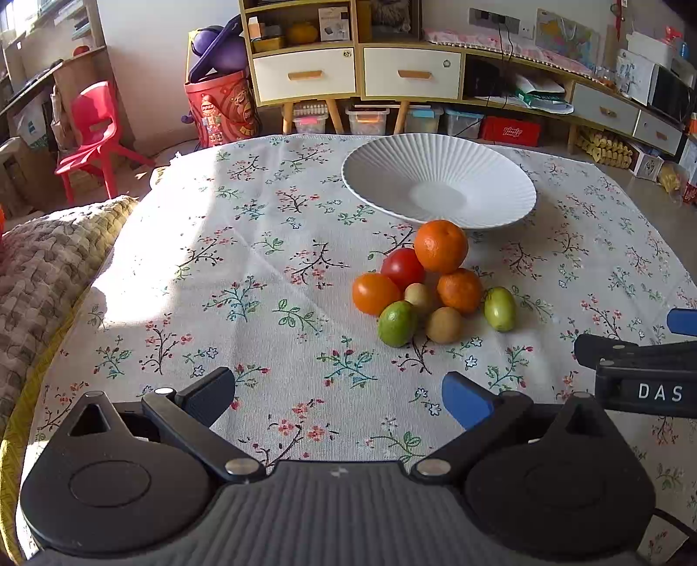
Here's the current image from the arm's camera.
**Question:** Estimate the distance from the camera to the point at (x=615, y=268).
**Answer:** 10.6 inches

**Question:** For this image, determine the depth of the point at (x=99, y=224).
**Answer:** 13.3 inches

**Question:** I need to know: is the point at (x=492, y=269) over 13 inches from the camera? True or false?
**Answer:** False

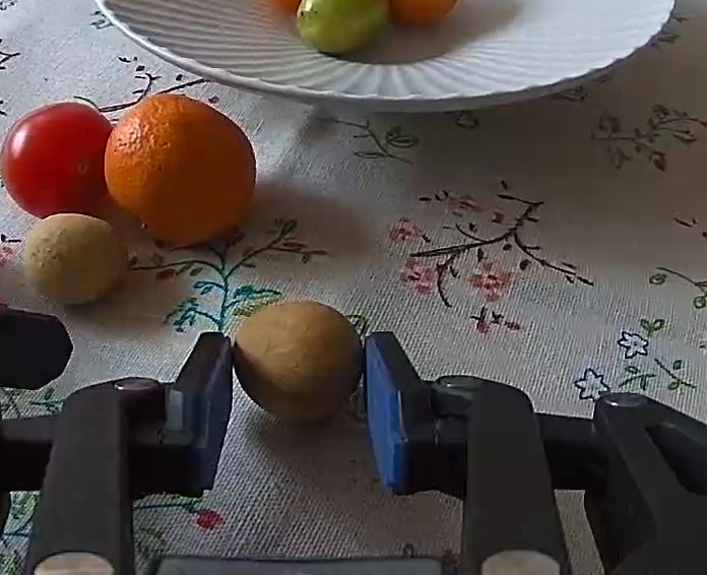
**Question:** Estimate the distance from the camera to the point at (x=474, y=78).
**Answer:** 8.3 inches

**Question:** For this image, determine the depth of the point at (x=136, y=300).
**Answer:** 7.7 inches

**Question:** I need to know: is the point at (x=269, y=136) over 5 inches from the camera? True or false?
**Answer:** True

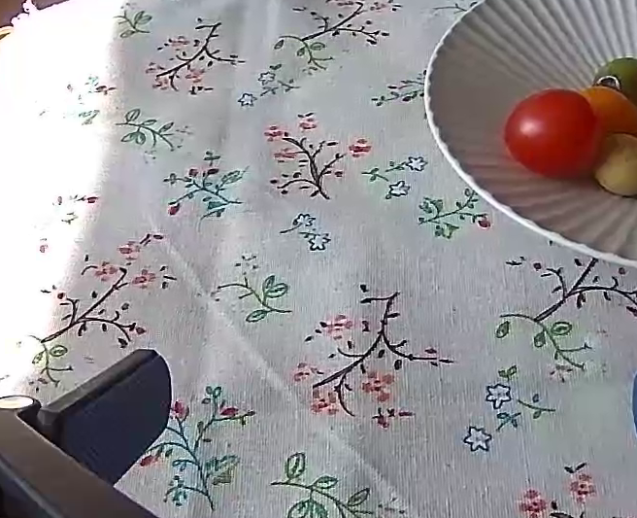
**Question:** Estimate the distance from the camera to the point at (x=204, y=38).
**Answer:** 15.7 inches

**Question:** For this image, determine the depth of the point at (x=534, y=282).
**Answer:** 10.5 inches

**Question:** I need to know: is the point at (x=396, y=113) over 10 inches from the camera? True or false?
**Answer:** True

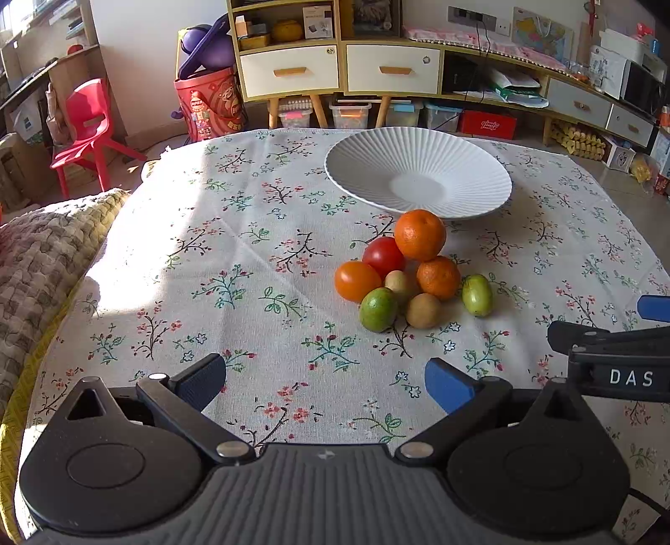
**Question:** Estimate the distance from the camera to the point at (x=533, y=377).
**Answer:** 7.4 inches

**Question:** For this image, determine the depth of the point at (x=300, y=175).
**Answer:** 14.9 inches

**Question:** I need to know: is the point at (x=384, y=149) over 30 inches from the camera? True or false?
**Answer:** False

